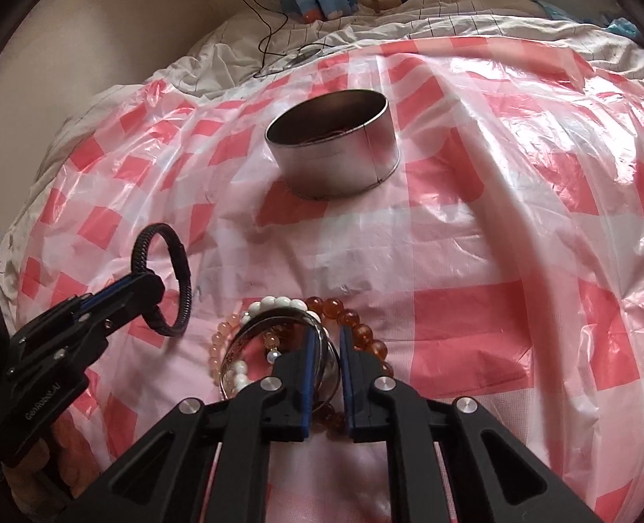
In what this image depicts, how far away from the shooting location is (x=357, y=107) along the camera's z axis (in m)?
0.197

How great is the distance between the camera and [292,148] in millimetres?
157

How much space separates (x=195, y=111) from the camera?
43.1 centimetres

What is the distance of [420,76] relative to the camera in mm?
219

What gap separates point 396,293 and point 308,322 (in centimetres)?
4.8

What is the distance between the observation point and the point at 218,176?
0.264 m

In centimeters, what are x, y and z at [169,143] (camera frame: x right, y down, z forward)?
(-27.1, -21.1, 37.6)

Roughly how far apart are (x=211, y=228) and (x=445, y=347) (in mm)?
198

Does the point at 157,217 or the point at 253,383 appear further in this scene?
the point at 157,217

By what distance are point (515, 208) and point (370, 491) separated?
14.6cm

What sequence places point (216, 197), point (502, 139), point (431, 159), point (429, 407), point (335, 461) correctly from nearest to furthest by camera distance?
point (429, 407) → point (335, 461) → point (502, 139) → point (431, 159) → point (216, 197)

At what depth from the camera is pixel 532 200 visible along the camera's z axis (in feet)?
0.309

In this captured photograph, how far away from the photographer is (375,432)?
63mm

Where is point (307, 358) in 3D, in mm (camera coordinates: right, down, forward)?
(-5, 35, 92)

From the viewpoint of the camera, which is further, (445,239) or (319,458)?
(445,239)

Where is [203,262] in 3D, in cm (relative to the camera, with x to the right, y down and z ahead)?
(-9.8, 0.1, 20.3)

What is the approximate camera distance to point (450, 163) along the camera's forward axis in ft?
0.513

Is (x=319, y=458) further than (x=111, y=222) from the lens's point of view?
No

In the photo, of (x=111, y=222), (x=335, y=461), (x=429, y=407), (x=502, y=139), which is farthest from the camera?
(x=111, y=222)

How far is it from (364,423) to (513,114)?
0.259 metres

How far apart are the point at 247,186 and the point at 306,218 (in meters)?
0.082

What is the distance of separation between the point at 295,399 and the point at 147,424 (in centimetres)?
13.5

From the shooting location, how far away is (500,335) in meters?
0.094
